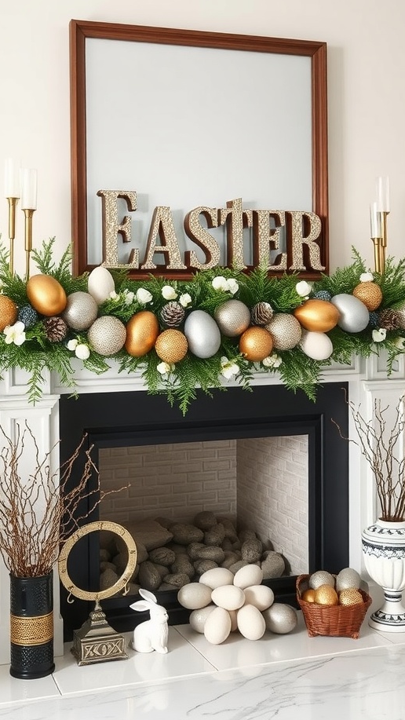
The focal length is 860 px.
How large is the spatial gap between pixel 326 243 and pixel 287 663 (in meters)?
1.56

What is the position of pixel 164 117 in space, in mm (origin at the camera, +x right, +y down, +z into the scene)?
(-140, -893, 3156)

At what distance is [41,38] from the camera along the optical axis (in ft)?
9.92

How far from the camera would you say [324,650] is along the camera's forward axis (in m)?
2.94

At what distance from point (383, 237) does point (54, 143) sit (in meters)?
1.27

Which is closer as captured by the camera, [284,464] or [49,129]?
[49,129]

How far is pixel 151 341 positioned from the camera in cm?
280

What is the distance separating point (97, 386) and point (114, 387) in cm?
6

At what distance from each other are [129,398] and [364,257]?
1137mm

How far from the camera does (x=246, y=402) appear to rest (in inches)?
127

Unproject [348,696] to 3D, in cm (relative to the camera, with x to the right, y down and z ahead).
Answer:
(43, 100, 258)

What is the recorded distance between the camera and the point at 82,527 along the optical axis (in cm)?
294

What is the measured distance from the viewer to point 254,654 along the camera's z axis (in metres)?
2.91

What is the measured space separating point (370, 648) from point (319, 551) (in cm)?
49

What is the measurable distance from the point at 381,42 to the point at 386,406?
4.84ft

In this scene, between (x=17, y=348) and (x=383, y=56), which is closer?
(x=17, y=348)

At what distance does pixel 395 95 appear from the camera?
350 cm

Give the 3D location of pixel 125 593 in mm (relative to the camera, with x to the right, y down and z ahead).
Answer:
(-265, 800, 2956)

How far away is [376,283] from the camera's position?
10.4 ft

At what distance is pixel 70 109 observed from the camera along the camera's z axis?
3.03m
